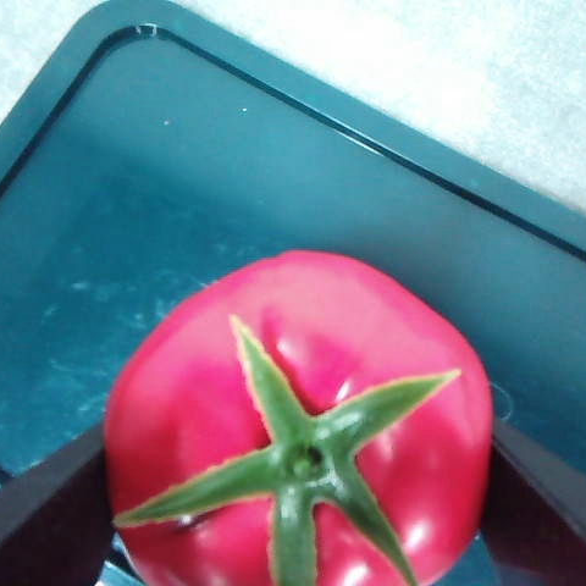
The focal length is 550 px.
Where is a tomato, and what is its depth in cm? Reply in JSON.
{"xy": [298, 424], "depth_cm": 8.2}
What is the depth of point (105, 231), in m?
0.166
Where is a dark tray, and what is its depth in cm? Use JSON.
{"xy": [167, 155], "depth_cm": 16.9}
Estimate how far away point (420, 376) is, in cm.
8.7
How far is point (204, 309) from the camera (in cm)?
9.3
